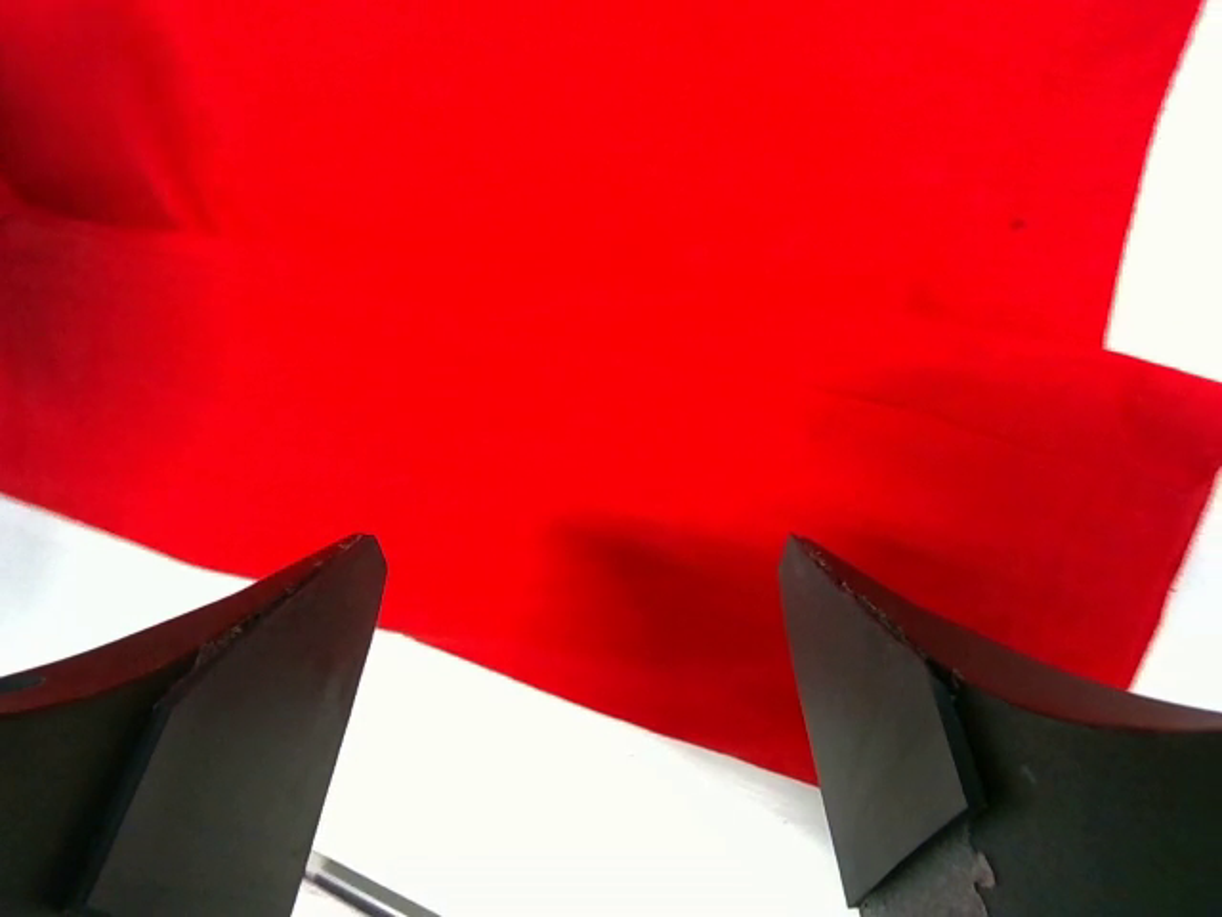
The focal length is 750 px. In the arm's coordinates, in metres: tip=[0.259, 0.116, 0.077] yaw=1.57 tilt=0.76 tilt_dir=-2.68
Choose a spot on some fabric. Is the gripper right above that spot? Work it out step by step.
Fabric: pixel (583, 300)
Spot straight below the gripper: (680, 482)
Error right in the picture ~ -0.028 m
Error up in the picture ~ 0.049 m
Picture right, in the arm's axes = (cos(yaw), sin(yaw)) = (cos(1.57), sin(1.57)) = (0.001, 1.000)
Picture up, in the arm's axes = (-sin(yaw), cos(yaw)) = (-1.000, 0.001)
Move = error right * picture right + error up * picture up = -0.028 * (0.001, 1.000) + 0.049 * (-1.000, 0.001) = (-0.049, -0.028) m
Target = tip + move = (0.259, 0.116) + (-0.049, -0.028) = (0.210, 0.088) m
Distance to move = sqrt((-0.049)**2 + (-0.028)**2) = 0.056 m
Lined up (within 0.02 m)? 0.056 >= 0.02, so no
